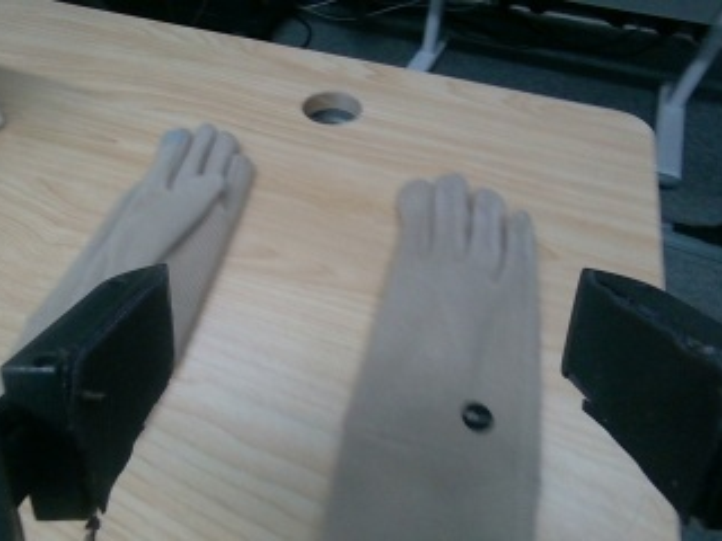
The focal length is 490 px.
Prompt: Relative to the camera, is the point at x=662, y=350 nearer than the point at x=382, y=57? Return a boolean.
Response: True

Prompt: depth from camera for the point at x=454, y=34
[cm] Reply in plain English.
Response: Somewhere near 181.0 centimeters.

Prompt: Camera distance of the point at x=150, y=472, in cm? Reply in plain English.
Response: 21.5 centimeters from the camera.

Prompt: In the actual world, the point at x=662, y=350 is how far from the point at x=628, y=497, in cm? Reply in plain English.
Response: It's about 19.2 centimeters.

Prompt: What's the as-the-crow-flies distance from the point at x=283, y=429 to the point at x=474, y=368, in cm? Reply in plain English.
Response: Close to 9.9 centimeters.

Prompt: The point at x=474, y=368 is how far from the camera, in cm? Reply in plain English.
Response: 24.9 centimeters from the camera.

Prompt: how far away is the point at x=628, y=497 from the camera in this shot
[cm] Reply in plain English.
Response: Roughly 22.7 centimeters.

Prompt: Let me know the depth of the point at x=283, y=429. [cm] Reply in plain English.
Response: Depth: 23.3 centimeters.

